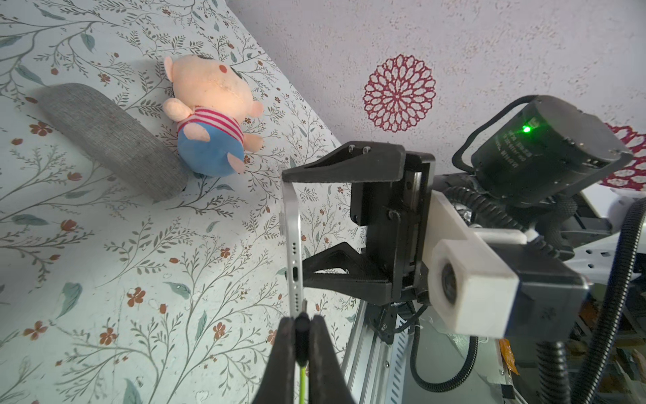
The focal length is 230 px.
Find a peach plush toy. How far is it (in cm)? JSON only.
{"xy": [209, 107], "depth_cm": 31.6}
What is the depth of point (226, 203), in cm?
32.7
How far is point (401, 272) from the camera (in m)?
0.167
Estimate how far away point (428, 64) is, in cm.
52.4
